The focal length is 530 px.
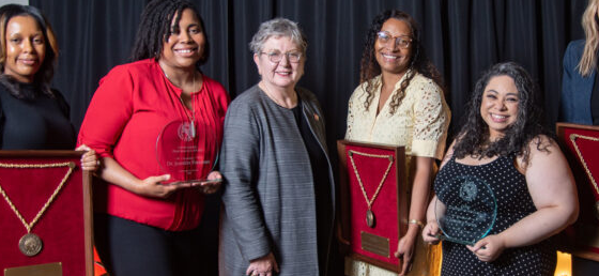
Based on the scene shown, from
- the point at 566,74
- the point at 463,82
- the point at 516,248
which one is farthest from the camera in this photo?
the point at 463,82

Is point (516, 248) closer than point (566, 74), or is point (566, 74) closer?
point (516, 248)

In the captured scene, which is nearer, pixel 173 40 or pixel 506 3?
pixel 173 40

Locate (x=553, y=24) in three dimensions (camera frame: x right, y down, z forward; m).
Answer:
(1.54, -0.69, 3.18)

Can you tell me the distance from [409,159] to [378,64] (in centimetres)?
53

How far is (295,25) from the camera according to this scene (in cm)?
217

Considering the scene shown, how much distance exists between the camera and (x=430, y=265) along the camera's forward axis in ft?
7.70

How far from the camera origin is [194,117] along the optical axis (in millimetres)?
2140

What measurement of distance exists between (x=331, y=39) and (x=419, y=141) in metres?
1.19

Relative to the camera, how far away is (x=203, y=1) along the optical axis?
3158 mm

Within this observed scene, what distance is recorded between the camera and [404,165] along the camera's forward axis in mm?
2086

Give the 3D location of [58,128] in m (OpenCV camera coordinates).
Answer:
(-0.96, -0.04, 2.16)

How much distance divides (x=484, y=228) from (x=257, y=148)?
0.88 meters

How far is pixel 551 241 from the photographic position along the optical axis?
1966mm

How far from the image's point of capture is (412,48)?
237 centimetres

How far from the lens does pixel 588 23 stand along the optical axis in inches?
88.2

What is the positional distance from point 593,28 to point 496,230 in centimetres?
102

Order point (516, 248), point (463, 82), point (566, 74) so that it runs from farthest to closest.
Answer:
point (463, 82)
point (566, 74)
point (516, 248)

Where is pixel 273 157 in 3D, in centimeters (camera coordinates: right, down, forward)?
(-10, 8, 206)

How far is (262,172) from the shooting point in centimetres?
207

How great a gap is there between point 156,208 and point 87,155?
1.06ft

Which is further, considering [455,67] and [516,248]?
[455,67]

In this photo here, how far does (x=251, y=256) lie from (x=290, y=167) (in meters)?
0.36
